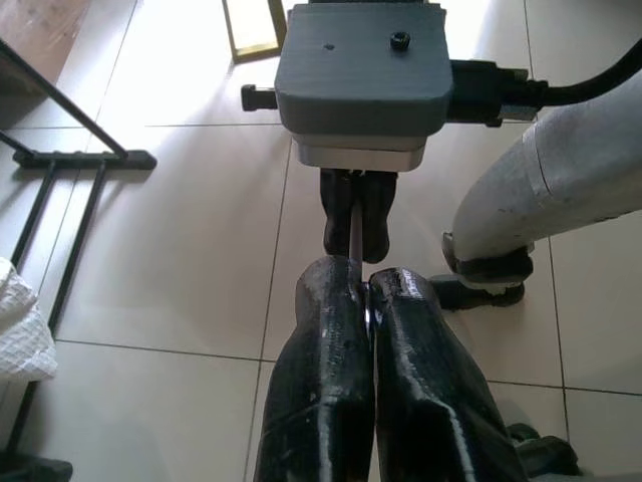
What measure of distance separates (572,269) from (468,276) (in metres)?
0.378

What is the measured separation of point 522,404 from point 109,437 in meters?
0.788

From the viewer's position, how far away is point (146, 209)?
0.961 m

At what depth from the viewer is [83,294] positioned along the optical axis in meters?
0.920

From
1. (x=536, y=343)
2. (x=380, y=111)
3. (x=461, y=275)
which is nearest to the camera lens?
(x=380, y=111)

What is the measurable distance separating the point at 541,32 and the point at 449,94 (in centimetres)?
104.2

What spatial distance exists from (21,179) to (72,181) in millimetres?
149

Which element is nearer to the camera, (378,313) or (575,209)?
(378,313)

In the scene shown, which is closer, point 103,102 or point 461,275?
point 461,275

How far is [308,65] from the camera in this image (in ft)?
0.399

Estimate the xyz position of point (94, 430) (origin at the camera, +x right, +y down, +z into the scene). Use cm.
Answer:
(-46.2, 38.8, 83.8)

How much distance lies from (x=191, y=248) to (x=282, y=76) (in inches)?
32.93

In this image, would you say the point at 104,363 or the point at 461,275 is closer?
the point at 461,275

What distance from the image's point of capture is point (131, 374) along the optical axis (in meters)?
0.851

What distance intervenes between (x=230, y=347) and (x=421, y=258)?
1.382 ft

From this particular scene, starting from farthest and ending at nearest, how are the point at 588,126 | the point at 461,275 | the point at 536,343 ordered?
the point at 536,343 > the point at 461,275 > the point at 588,126

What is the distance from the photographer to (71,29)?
1.244 metres

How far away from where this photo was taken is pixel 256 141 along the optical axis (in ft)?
3.179

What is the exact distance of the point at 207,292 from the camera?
869 millimetres

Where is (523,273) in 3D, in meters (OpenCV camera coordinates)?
(0.229, 0.039, 0.465)

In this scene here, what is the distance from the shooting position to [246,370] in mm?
811

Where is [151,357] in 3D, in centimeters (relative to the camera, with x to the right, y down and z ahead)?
(-35.1, 24.5, 85.1)

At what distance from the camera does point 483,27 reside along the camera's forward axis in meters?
0.974
